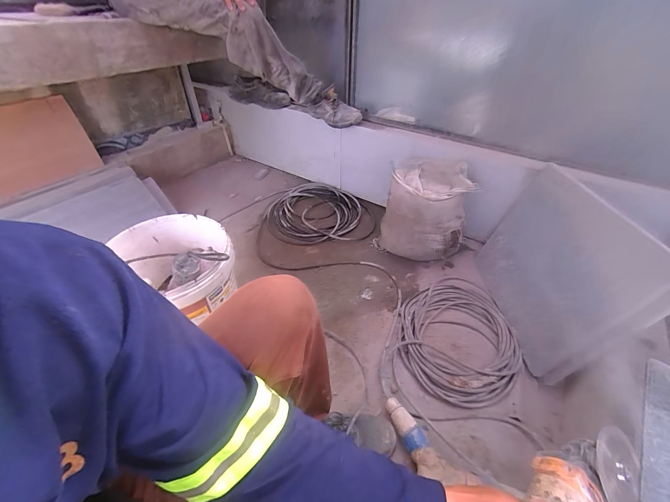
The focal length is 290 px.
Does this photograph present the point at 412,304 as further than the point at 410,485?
Yes

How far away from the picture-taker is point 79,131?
1.221 meters

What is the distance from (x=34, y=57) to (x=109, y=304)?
38.92 inches

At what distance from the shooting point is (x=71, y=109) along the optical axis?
1.202 m

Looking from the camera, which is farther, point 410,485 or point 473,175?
point 473,175

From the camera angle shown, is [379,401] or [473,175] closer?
[379,401]

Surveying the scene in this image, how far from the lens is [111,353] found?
0.201m

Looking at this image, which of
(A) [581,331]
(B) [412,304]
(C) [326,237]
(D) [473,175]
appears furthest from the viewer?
(C) [326,237]

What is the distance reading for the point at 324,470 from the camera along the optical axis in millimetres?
316

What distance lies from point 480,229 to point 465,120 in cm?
41.7

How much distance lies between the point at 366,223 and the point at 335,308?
479 mm

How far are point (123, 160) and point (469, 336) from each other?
5.242ft

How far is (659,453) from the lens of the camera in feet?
1.374

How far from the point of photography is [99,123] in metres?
1.278

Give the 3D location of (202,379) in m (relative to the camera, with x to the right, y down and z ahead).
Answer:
(-0.119, 0.116, 0.263)

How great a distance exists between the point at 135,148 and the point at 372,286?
1291mm

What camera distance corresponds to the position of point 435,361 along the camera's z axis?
818 mm

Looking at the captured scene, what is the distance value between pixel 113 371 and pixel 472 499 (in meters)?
0.411

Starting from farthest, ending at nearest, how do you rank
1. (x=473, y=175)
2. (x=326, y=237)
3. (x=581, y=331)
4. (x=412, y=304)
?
1. (x=326, y=237)
2. (x=473, y=175)
3. (x=412, y=304)
4. (x=581, y=331)

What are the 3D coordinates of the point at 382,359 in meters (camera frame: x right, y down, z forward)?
(0.135, 0.309, 0.831)

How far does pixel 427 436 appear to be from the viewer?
65.7cm

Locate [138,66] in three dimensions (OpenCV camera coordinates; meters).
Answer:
(-0.635, -0.595, 0.941)

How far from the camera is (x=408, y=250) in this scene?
1.075m
